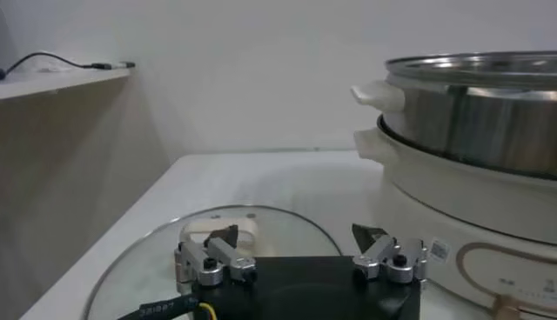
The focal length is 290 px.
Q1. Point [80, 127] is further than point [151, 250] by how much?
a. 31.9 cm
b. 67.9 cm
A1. a

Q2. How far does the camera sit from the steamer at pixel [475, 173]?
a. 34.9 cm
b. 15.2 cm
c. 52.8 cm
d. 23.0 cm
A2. d

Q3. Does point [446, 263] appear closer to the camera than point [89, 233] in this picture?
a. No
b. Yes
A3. b

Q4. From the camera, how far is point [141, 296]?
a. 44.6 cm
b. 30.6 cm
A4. b

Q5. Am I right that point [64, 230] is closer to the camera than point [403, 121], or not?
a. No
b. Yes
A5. a

